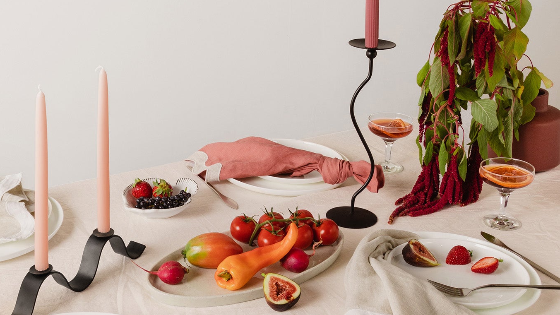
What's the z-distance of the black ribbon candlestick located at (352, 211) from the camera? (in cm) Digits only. 168
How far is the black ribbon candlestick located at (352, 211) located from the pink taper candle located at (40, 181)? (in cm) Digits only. 57
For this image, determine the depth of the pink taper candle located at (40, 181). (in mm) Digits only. 1328
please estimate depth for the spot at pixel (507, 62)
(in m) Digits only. 1.70
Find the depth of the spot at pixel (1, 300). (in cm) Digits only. 146
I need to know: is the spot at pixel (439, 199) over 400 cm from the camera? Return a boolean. false
